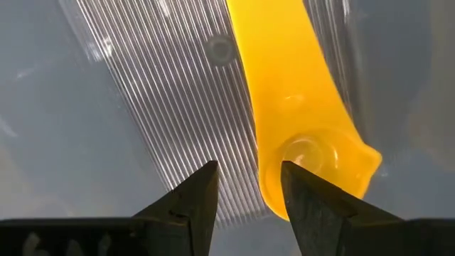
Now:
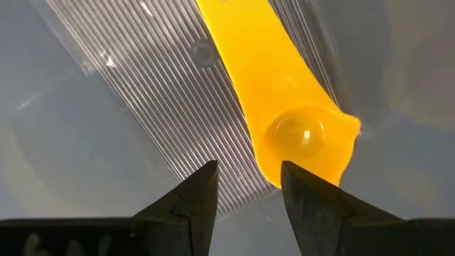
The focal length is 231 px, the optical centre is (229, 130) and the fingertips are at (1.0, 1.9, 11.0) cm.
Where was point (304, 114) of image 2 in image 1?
[320, 138]
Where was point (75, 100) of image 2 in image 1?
[69, 84]
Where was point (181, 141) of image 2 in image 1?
[178, 145]
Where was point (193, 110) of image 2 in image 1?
[196, 112]
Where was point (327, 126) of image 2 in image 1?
[341, 156]
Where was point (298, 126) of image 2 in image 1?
[312, 150]
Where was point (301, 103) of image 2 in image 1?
[320, 124]
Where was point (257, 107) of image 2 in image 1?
[270, 119]
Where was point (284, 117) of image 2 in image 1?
[298, 136]
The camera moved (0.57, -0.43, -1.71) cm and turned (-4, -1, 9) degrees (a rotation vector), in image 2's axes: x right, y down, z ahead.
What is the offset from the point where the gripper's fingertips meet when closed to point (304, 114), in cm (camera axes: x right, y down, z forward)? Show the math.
Same point in image 1: (320, 138)
Lens distortion: small
Without the rotation = (320, 138) rotated by (4, 1, -9) degrees = (324, 107)
Disparity in x = 324 - 304 = 20 px
Pixels from centre = 324 - 229 = 95 px
Depth = (focal length * move right - pixels from centre * move ahead) / disparity = (231 * 0.57 - 95 * (-1.71)) / 20 = (131.67 - (-162.45)) / 20 = 294.12 / 20 = 14.7 cm
Right of the camera = (x - centre x) * depth / focal length = (304 - 229) * 14.7 / 231 = 4.8 cm
Down from the camera = (y - centre y) * depth / focal length = (114 - 130) * 14.7 / 231 = -1.0 cm
Offset = (right, down, depth) - fingertips = (4.8, -1.0, 14.7) - (1.0, 1.9, 11.0) = (3.8, -2.9, 3.7) cm
Would the fingertips close on that exact spot? no
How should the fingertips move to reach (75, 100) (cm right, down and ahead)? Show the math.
Same point in image 1: (69, 84)
Lens distortion: small
Without the rotation = (69, 84) rotated by (4, 1, -9) degrees = (66, 93)
Disparity in x = 66 - 75 = -9 px, too small to triangulate
Depth by eye ~ 15.7 cm
Right of the camera = (x - centre x) * depth / focal length = (75 - 229) * 15.7 / 231 = -10.5 cm
Down from the camera = (y - centre y) * depth / focal length = (100 - 130) * 15.7 / 231 = -2.0 cm
Offset = (right, down, depth) - fingertips = (-10.5, -2.0, 15.7) - (1.0, 1.9, 11.0) = (-11.5, -3.9, 4.7) cm
Would the fingertips close on that exact spot? no
